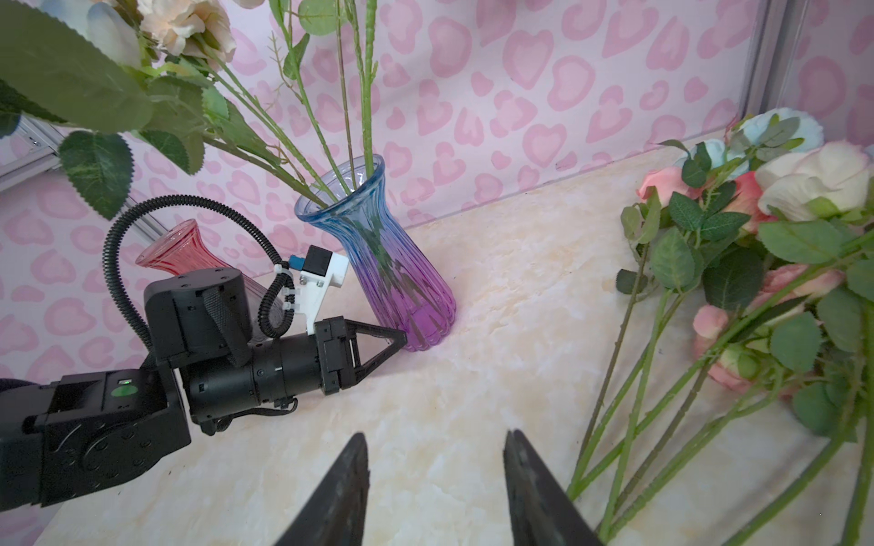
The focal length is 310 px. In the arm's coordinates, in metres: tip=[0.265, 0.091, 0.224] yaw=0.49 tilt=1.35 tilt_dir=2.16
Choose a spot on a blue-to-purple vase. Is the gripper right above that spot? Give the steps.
Blue-to-purple vase: at (408, 292)
Going straight down, the gripper lands: below the picture
Gap right in the picture ≈ -0.087 m
Gap up in the picture ≈ 0.224 m
Picture right, in the arm's axes = (cos(yaw), sin(yaw)) = (cos(0.49), sin(0.49)) = (0.882, 0.471)
Picture up, in the arm's axes = (-sin(yaw), cos(yaw)) = (-0.471, 0.882)
Move = gap right × picture right + gap up × picture up = -0.087 × (0.882, 0.471) + 0.224 × (-0.471, 0.882) = (-0.182, 0.157) m
Goal = tip + move = (0.265, 0.091) + (-0.182, 0.157) = (0.083, 0.248) m
Distance to move = √((-0.182)² + 0.157²) = 0.240 m
Lined up (within 0.02 m)? 0.240 ≥ 0.02, so no
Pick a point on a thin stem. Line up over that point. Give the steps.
Thin stem: at (663, 302)
Going straight down, the gripper lands: below the picture
Gap right in the picture ≈ 0.155 m
Gap up in the picture ≈ 0.157 m
Picture right, in the arm's axes = (cos(yaw), sin(yaw)) = (cos(0.49), sin(0.49)) = (0.882, 0.471)
Picture up, in the arm's axes = (-sin(yaw), cos(yaw)) = (-0.471, 0.882)
Move = gap right × picture right + gap up × picture up = 0.155 × (0.882, 0.471) + 0.157 × (-0.471, 0.882) = (0.063, 0.211) m
Goal = tip + move = (0.265, 0.091) + (0.063, 0.211) = (0.328, 0.302) m
Distance to move = √(0.063² + 0.211²) = 0.220 m
Lined up before the move (within 0.02 m)? 0.220 ≥ 0.02, so no
